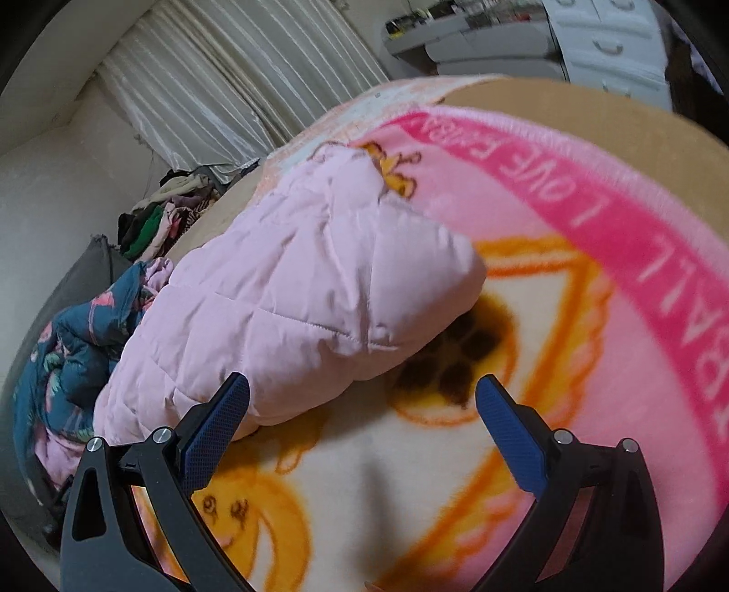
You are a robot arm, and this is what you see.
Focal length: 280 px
- From where this photo was taken, how far away is pixel x=197, y=241 (cm)? Format: JSON
- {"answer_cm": 105.2}
- what is distance of pixel x=471, y=305 to the camera
(in cm) Format: JSON
- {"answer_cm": 14.4}
- Tell which is farther away: pixel x=181, y=285 or pixel x=428, y=324. Format: JSON
- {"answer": "pixel x=181, y=285"}
- Taking depth into account, what's the distance between pixel x=147, y=193 and pixel x=181, y=285 (cm)? Format: JSON
- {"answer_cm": 289.1}
- Report the point-to-point distance between pixel x=428, y=324 and pixel x=197, y=241. (in cm) Format: JSON
- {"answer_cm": 121.6}
- Please tell me the depth of pixel x=418, y=344 as seen from the camera. (in cm) Format: JSON
- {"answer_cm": 14.5}
- Pixel x=147, y=193 closer than pixel x=492, y=520? Format: JSON
- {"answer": false}
